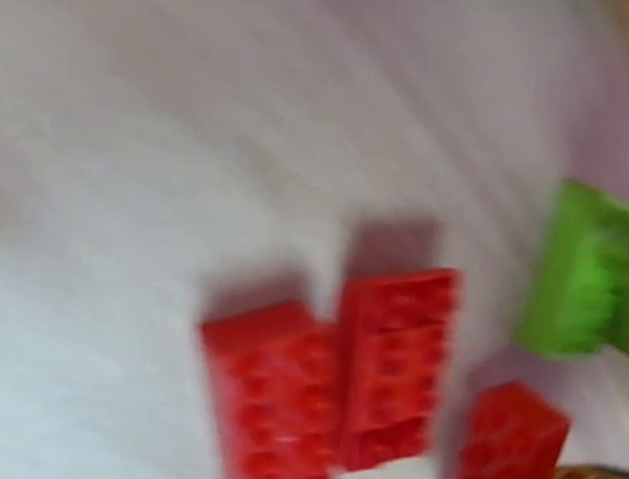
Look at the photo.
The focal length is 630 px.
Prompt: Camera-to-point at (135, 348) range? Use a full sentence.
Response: The distance from the camera to the point at (135, 348) is 15.9 cm.

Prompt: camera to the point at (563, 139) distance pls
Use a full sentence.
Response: Relative to the camera, the point at (563, 139) sits at a depth of 21.2 cm.

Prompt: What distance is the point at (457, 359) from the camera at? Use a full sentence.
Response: The point at (457, 359) lies at roughly 21.9 cm from the camera.

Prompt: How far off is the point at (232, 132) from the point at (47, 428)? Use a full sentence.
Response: The vector from the point at (47, 428) to the point at (232, 132) has a length of 9.2 cm.

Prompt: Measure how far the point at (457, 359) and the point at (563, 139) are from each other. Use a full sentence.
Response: The distance of the point at (457, 359) from the point at (563, 139) is about 8.8 cm.

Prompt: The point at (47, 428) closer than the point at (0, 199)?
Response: Nope

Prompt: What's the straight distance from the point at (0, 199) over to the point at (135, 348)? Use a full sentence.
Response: The Euclidean distance from the point at (0, 199) to the point at (135, 348) measures 5.3 cm.

